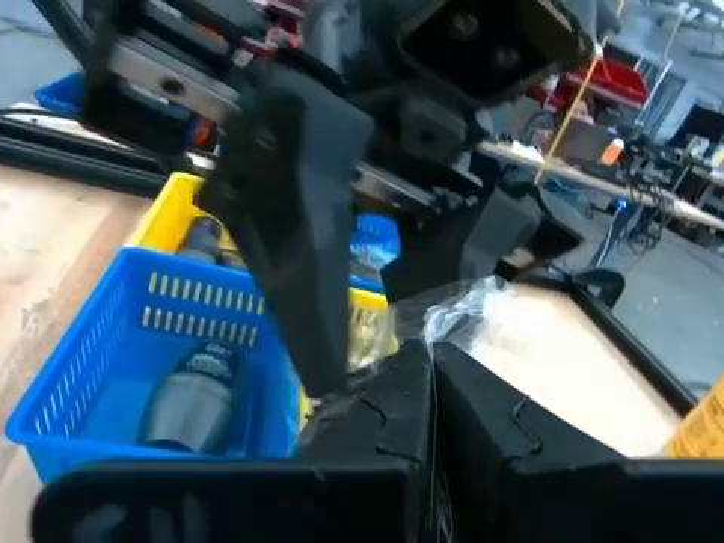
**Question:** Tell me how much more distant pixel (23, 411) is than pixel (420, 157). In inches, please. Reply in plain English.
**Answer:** Around 1 in, I think.

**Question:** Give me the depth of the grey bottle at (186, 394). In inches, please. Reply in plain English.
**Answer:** The grey bottle at (186, 394) sits about 10 in away.

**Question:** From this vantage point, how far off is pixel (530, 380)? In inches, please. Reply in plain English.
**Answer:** Approximately 17 in.

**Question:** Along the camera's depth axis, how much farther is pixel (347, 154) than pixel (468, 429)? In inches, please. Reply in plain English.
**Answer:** Pixel (347, 154) is 2 in farther back.

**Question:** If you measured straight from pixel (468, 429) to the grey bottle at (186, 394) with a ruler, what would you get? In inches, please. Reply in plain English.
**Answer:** I'd say 8 in.

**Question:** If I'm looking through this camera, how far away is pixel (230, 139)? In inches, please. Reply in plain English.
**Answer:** Maybe 5 in.

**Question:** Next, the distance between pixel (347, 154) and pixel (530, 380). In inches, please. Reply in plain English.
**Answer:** The distance is about 15 in.

